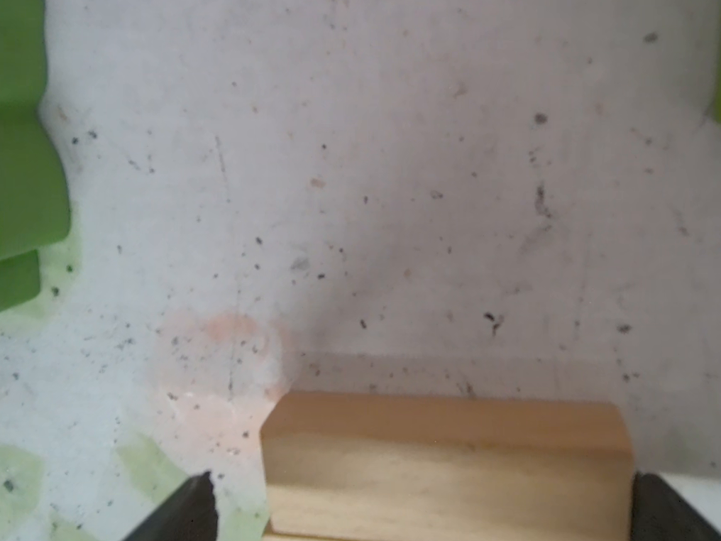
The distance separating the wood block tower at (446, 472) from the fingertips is 0.8 cm.
